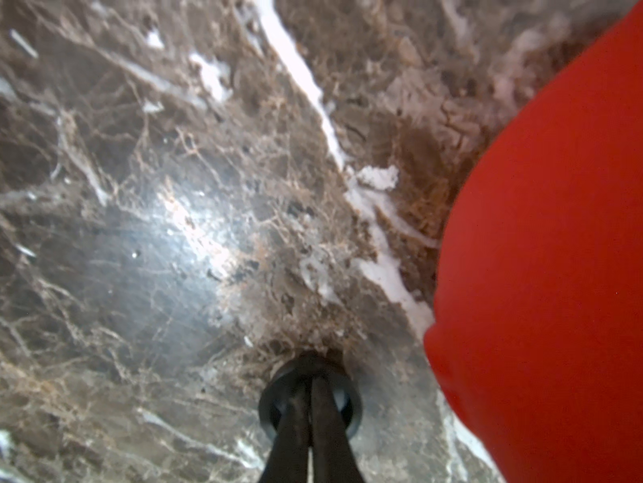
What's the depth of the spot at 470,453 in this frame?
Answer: 11.1 cm
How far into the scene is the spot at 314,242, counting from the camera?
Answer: 8.5 cm
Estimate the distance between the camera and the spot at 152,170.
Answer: 7.7 cm
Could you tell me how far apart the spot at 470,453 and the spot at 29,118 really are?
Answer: 18.4 cm
